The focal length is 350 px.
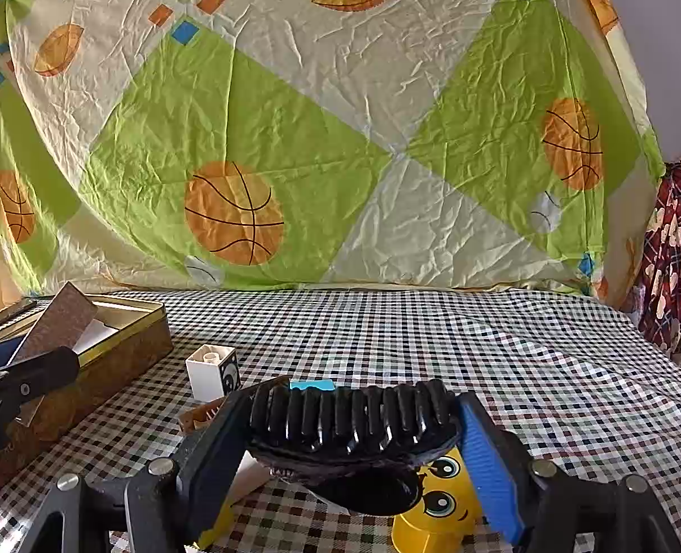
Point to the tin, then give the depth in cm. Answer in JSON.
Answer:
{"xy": [132, 346], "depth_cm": 28.9}

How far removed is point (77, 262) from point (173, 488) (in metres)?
0.65

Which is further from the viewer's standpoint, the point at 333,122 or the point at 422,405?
the point at 333,122

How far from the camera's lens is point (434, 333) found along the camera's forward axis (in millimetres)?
388

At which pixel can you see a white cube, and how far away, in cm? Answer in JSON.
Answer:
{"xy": [214, 372], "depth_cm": 24.5}

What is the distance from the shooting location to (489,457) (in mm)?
76

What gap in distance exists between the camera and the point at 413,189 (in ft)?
1.57

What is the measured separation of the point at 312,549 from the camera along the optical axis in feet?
0.44

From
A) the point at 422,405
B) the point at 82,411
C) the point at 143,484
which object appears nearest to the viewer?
the point at 143,484

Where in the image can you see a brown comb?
(203, 414)

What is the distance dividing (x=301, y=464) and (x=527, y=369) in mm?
286

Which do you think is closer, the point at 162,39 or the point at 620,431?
the point at 620,431

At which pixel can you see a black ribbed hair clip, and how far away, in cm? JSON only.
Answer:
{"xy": [352, 425], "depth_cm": 10.1}

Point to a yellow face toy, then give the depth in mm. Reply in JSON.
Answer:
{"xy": [437, 516], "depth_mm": 124}

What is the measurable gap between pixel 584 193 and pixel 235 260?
0.58 metres

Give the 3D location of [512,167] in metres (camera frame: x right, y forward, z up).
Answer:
(0.260, 0.467, 0.172)

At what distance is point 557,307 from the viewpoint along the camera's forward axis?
1.387 ft

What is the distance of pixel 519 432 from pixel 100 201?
2.159 ft

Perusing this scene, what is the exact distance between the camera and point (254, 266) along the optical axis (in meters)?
0.52

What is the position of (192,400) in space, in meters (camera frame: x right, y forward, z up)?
(-0.127, 0.264, -0.103)

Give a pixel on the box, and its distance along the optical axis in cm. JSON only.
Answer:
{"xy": [59, 327], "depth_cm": 13.2}

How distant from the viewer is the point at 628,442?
17.6 centimetres

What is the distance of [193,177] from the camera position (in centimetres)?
47.2
